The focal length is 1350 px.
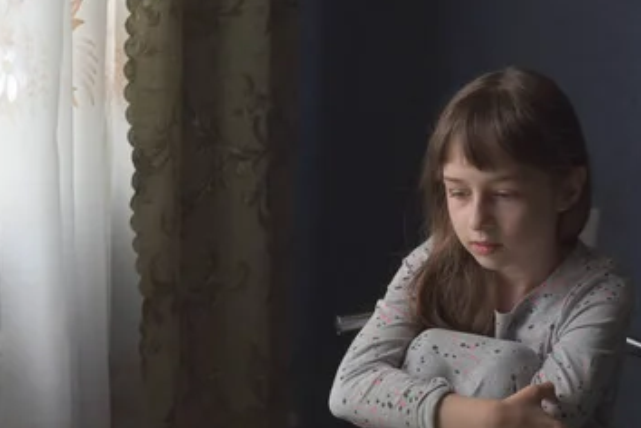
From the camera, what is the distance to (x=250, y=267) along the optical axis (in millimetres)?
2348

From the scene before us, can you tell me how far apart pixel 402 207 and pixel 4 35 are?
49.1 inches

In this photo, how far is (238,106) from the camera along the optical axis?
89.5 inches

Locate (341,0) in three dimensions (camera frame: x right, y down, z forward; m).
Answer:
(0.04, -0.43, 2.77)

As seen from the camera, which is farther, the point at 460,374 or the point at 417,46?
the point at 417,46

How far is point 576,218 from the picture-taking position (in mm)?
1560

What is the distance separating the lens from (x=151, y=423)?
2.19 metres

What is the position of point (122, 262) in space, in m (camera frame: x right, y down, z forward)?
(-0.32, 0.08, 2.19)

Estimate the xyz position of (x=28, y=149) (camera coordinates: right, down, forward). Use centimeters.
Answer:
(-39, -8, 181)

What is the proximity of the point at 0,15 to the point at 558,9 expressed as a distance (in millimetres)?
1309

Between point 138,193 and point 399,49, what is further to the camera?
point 399,49

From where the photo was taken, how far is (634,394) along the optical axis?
2.80 meters

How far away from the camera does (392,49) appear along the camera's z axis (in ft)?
9.18

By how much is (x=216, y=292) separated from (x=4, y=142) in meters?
0.65

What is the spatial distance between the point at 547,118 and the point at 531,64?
1.31 meters

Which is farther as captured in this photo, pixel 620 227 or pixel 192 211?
pixel 620 227

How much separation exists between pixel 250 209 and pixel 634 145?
0.86 m

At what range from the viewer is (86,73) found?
199 cm

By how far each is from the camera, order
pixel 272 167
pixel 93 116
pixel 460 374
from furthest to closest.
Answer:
pixel 272 167
pixel 93 116
pixel 460 374

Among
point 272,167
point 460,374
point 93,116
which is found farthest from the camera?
point 272,167

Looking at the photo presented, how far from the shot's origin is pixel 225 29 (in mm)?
2259

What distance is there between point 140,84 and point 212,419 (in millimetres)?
662

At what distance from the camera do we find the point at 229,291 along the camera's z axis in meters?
2.36
